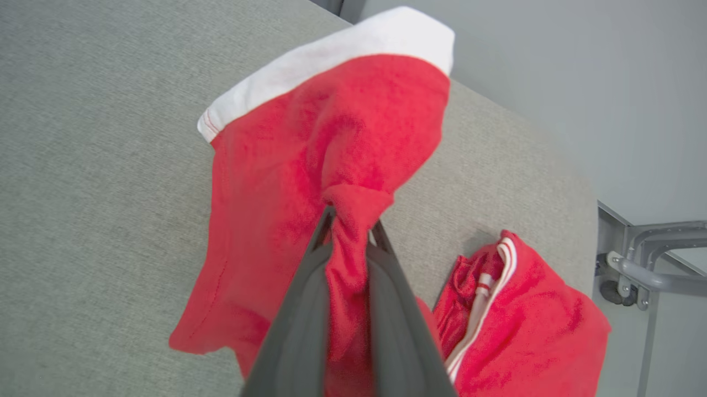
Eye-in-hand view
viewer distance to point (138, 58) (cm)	20.7
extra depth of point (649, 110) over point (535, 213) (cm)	17.4
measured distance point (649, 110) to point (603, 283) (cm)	50.1
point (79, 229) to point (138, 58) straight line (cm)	13.7
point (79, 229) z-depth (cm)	17.2
